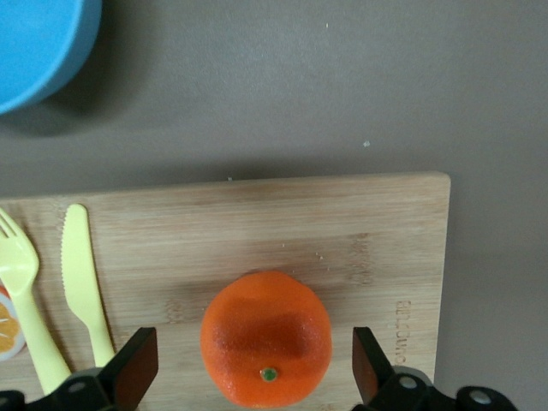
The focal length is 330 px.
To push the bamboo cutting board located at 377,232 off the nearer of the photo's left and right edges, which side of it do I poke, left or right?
left
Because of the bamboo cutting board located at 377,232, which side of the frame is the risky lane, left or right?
right
